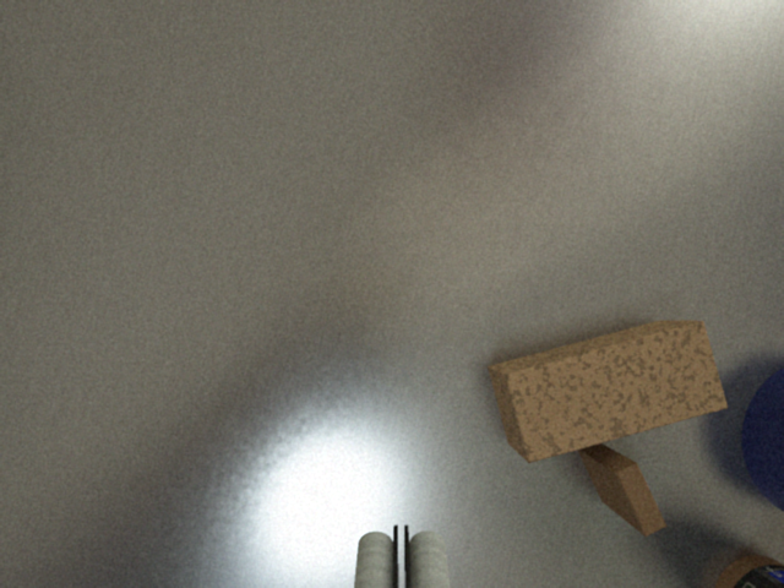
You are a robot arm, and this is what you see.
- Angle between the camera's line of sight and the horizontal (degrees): 87°
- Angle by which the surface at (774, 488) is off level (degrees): 90°
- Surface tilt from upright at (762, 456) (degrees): 0°
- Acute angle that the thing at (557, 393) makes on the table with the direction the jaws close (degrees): 14°
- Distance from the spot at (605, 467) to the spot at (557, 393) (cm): 5.4 cm
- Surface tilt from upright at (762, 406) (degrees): 0°
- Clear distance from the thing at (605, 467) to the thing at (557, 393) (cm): 1.3 cm
